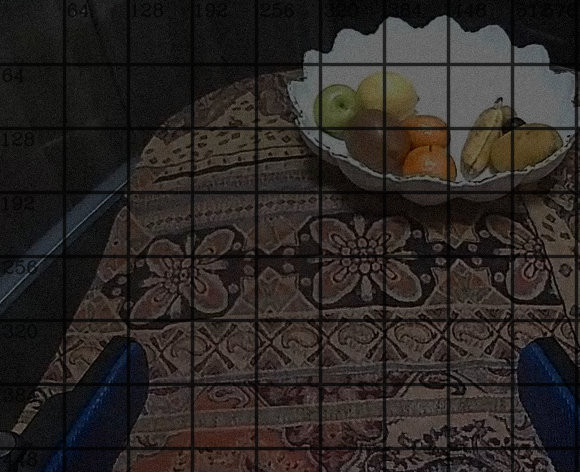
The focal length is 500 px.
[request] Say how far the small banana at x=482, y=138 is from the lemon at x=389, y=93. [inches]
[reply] 4.0
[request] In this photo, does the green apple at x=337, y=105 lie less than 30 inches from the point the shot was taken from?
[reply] yes
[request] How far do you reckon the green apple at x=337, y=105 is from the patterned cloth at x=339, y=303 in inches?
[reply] 7.7
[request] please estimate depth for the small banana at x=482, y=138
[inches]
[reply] 16.9
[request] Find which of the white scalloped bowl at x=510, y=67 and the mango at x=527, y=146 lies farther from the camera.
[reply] white scalloped bowl
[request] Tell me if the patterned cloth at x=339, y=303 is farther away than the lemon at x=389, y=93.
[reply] no
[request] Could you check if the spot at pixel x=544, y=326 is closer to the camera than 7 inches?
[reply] no
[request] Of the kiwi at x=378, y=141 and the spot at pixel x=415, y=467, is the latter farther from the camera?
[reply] no
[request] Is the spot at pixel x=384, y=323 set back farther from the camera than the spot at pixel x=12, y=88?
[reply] no
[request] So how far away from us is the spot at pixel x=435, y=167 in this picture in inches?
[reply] 15.9
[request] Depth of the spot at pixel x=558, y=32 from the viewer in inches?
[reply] 22.6
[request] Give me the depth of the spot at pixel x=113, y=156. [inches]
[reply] 23.2
